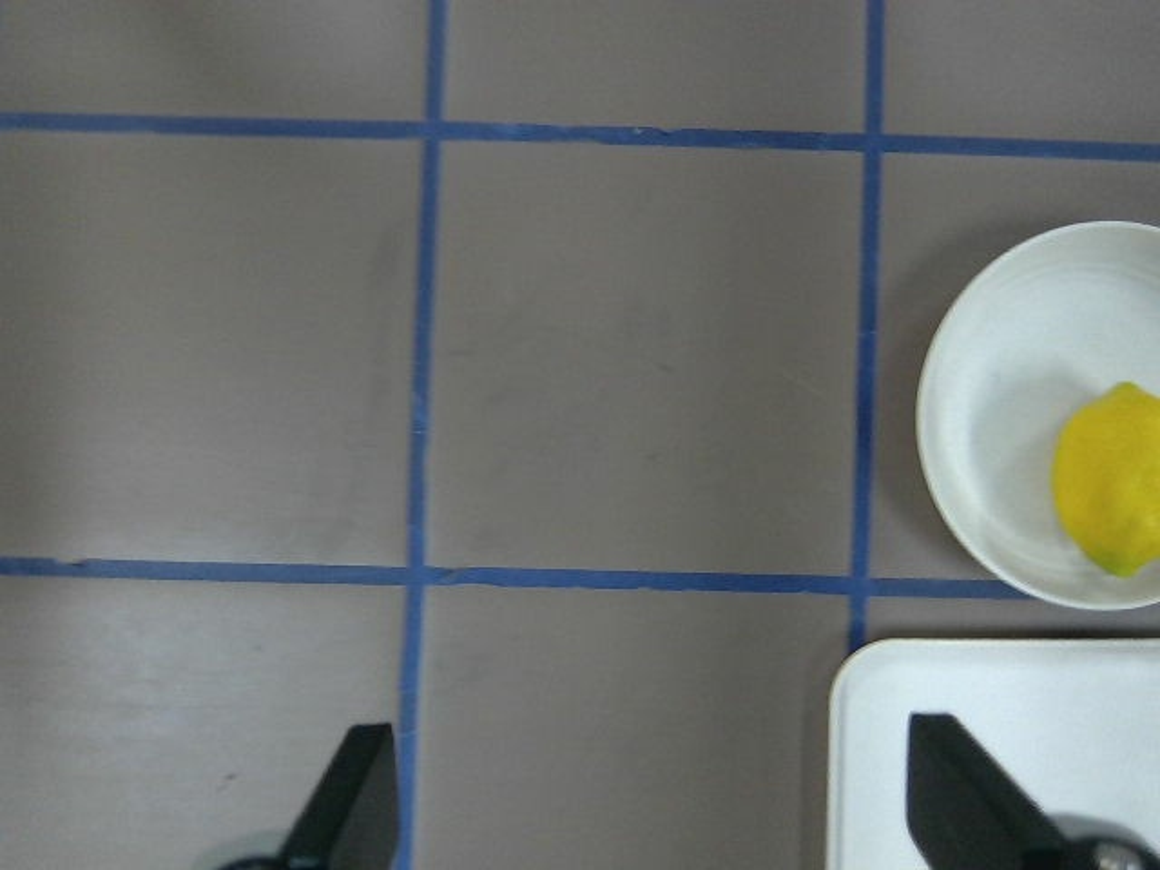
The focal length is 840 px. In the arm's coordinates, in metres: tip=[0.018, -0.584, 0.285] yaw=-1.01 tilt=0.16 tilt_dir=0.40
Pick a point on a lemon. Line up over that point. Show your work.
Lemon: at (1106, 475)
Where the gripper would land: (598, 577)
Error right in the picture ≈ 0.243 m
Error up in the picture ≈ 0.048 m
Picture right, in the arm's axes = (cos(yaw), sin(yaw)) = (cos(-1.01), sin(-1.01)) = (0.532, -0.847)
Picture up, in the arm's axes = (-sin(yaw), cos(yaw)) = (0.847, 0.532)
Move = error right × picture right + error up × picture up = 0.243 × (0.532, -0.847) + 0.048 × (0.847, 0.532) = (0.170, -0.180) m
Target = tip + move = (0.018, -0.584) + (0.170, -0.180) = (0.188, -0.764) m
Length of the move = √(0.170² + (-0.180)²) = 0.248 m
Lined up already (within 0.02 m)? 0.248 ≥ 0.02, so no
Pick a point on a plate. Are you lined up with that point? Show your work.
Plate: at (1057, 325)
Where the gripper would land: (598, 577)
Error right in the picture ≈ 0.247 m
Error up in the picture ≈ 0.128 m
Picture right, in the arm's axes = (cos(yaw), sin(yaw)) = (cos(-1.01), sin(-1.01)) = (0.532, -0.847)
Picture up, in the arm's axes = (-sin(yaw), cos(yaw)) = (0.847, 0.532)
Move = error right × picture right + error up × picture up = 0.247 × (0.532, -0.847) + 0.128 × (0.847, 0.532) = (0.240, -0.141) m
Target = tip + move = (0.018, -0.584) + (0.240, -0.141) = (0.258, -0.725) m
Length of the move = √(0.240² + (-0.141)²) = 0.278 m
Lined up (within 0.02 m)? 0.278 ≥ 0.02, so no
